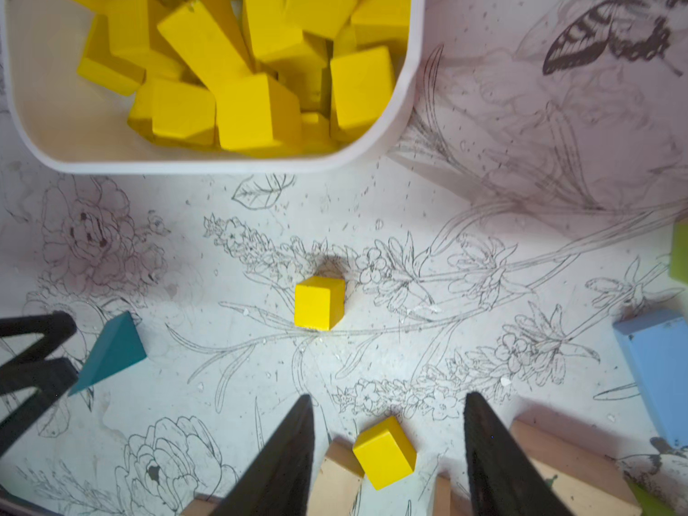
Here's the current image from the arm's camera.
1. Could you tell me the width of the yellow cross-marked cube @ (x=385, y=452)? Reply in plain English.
My estimate is 34 mm.
